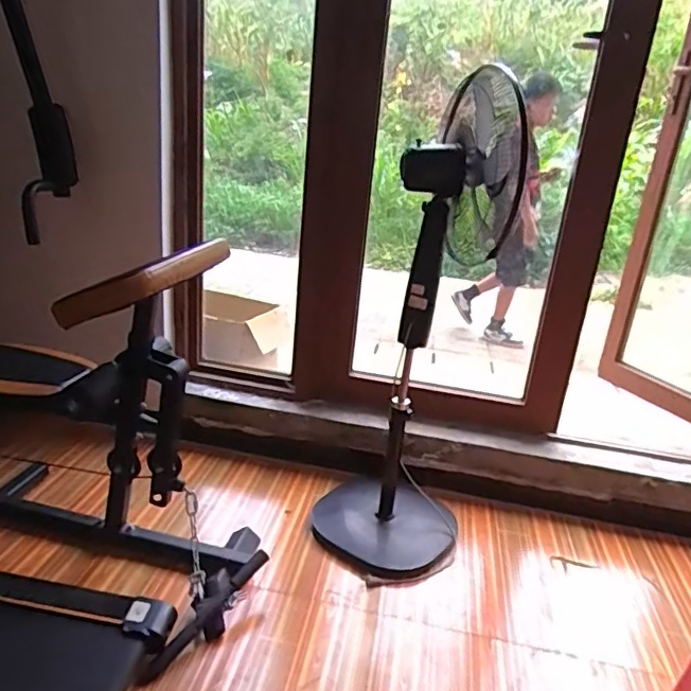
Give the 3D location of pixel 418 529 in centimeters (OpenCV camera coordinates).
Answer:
(21.8, 55.4, 180.0)

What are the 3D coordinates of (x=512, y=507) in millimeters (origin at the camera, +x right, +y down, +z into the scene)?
(555, 538, 2000)

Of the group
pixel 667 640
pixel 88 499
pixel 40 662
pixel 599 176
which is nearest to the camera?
pixel 40 662

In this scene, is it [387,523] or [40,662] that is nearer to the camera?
[40,662]

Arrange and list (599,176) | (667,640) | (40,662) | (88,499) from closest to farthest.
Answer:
(40,662) < (667,640) < (88,499) < (599,176)

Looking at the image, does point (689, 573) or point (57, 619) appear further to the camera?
point (689, 573)

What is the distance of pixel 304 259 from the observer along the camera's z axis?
2222mm

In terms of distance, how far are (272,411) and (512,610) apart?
0.994m

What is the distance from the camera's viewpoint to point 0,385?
143.4 centimetres

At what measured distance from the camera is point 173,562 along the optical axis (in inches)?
62.17

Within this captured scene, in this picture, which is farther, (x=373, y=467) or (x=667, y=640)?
(x=373, y=467)

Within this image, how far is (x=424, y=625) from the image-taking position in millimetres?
1496

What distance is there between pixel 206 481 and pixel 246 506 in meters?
0.187

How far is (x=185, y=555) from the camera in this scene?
158.5cm

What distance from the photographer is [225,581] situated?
1474 millimetres

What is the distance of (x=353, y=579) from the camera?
1610mm

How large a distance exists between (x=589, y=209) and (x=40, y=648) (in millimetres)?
2014

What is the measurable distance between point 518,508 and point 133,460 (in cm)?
124.8

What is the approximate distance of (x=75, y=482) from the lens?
1786mm

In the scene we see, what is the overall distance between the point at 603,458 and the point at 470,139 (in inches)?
45.91

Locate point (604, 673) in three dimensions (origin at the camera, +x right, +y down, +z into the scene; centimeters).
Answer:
(60.9, 77.2, 142.2)

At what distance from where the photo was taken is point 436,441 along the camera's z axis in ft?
6.810

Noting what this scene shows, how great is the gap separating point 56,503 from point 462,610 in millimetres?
1226
